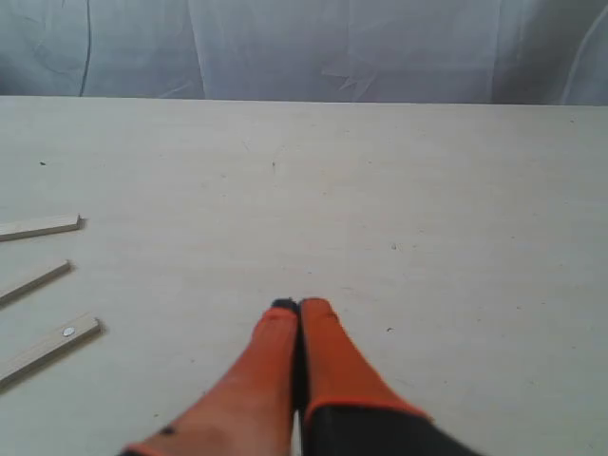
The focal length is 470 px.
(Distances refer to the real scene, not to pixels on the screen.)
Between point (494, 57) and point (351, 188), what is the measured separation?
381 millimetres

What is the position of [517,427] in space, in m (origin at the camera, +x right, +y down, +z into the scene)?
(0.127, 0.130, 0.280)

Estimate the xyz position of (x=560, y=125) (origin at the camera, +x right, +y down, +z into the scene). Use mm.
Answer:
(333, -107, 612)

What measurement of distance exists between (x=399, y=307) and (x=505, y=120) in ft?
1.26

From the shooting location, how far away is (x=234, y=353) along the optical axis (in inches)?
12.77

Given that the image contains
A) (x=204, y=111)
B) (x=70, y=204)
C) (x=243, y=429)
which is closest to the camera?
(x=243, y=429)

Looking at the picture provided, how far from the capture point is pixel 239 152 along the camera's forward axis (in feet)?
1.85

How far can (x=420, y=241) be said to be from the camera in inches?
16.61

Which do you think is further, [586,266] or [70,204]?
[70,204]

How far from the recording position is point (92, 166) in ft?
1.77

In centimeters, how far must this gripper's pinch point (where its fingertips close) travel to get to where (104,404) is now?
23.2

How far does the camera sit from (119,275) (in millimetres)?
389

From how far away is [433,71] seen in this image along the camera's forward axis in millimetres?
734

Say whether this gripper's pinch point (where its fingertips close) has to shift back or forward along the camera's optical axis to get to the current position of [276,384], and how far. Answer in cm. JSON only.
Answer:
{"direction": "back", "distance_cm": 4.2}

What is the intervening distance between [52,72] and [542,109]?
0.80 m

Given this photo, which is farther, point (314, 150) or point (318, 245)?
point (314, 150)

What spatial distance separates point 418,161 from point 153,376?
365 millimetres

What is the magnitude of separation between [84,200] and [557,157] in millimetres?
523

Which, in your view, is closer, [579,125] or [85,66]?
[579,125]

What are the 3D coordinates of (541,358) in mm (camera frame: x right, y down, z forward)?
(161, 102, 320)

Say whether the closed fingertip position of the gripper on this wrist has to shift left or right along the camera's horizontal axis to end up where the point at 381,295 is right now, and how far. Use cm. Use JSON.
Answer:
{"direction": "right", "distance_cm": 6.2}

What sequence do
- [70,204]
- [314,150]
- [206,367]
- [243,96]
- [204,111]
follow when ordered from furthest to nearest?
[243,96] → [204,111] → [314,150] → [70,204] → [206,367]

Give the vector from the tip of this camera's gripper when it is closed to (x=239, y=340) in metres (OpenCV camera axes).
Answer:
(-0.044, 0.062, 0.213)

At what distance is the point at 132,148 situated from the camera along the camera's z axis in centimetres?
57.4

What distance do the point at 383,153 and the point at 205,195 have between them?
216mm

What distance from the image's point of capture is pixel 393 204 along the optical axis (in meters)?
0.47

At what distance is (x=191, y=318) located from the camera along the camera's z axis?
351 mm
